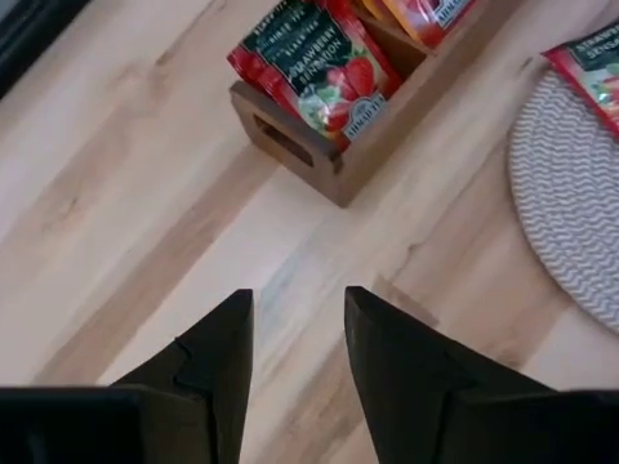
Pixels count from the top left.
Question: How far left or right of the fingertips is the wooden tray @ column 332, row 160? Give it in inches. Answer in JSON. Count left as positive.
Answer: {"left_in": -0.9}

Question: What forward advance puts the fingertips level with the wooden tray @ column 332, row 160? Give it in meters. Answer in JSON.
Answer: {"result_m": 0.100}

